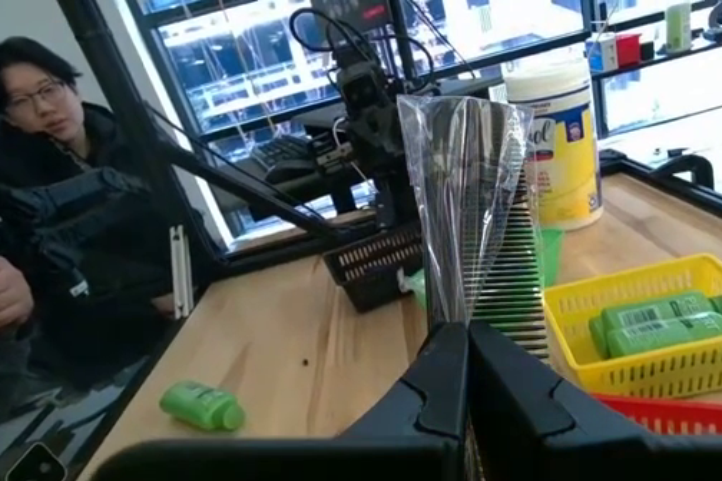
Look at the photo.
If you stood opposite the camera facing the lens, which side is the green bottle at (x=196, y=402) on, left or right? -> right
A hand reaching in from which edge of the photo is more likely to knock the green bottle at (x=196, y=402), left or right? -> left
